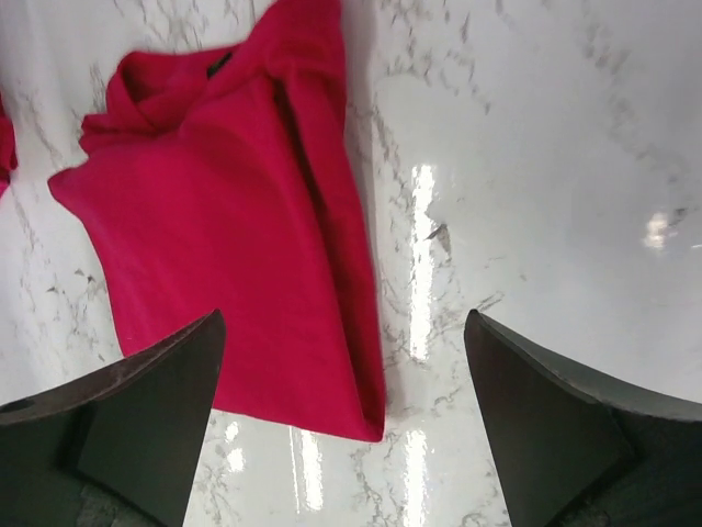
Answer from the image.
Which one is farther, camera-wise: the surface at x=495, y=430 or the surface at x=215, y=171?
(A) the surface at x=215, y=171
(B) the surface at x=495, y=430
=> A
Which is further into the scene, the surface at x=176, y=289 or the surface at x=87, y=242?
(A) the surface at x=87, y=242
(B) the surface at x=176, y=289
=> A
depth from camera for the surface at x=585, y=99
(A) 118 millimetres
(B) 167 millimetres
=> B
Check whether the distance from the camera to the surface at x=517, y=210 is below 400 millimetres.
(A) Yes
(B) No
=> A
